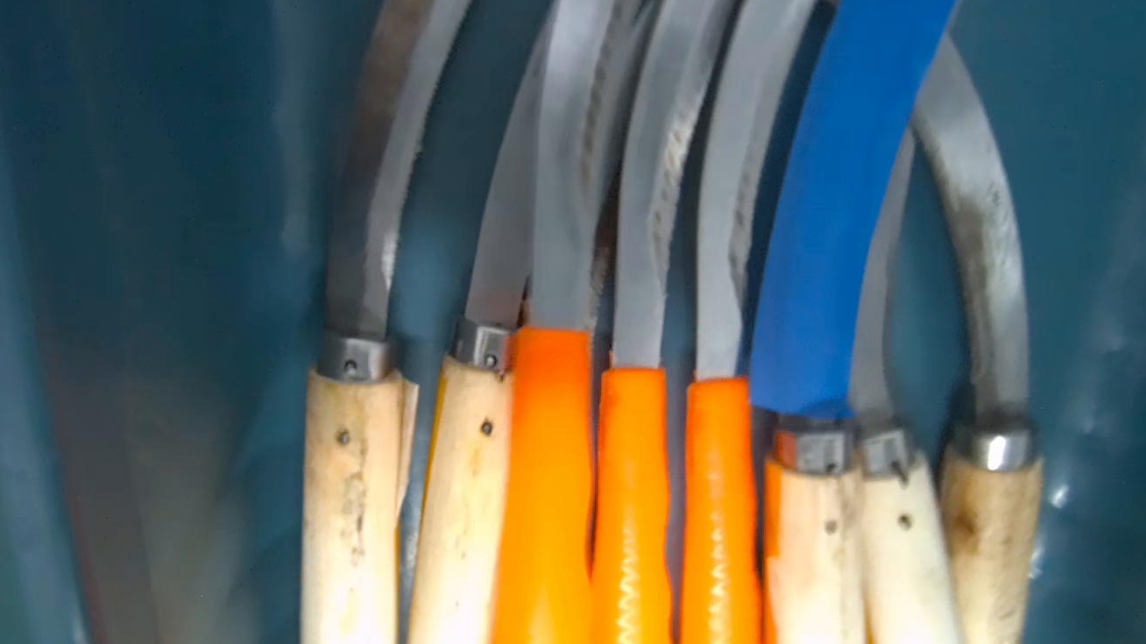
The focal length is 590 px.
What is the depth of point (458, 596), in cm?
13.7
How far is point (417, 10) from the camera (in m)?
0.11
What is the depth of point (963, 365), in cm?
15.2
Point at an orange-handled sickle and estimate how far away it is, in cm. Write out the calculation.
Pixel: (718, 572)
Edges: (681, 626), (760, 629)
Apparent span = √((760 - 681)² + (629 - 626)²) = 79 px
Actual span ≈ 1.9 cm
Distance from the camera = focal length × actual span / apparent span = 590 × 1.9 / 79 = 14.2 cm
